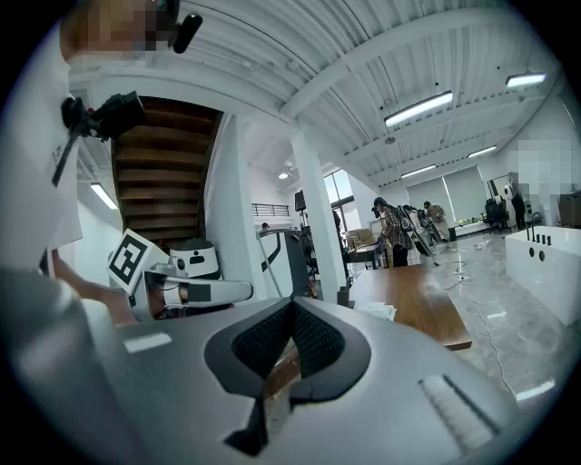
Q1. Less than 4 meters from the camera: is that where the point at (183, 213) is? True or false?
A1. true

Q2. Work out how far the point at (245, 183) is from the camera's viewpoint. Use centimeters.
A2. around 116.7 centimeters

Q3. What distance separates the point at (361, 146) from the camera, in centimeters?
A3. around 248.2 centimeters

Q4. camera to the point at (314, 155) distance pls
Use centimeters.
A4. around 170.3 centimeters

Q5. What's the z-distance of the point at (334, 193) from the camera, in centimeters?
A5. around 752.0 centimeters

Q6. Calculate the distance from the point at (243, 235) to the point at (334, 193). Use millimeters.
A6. around 7378 millimeters

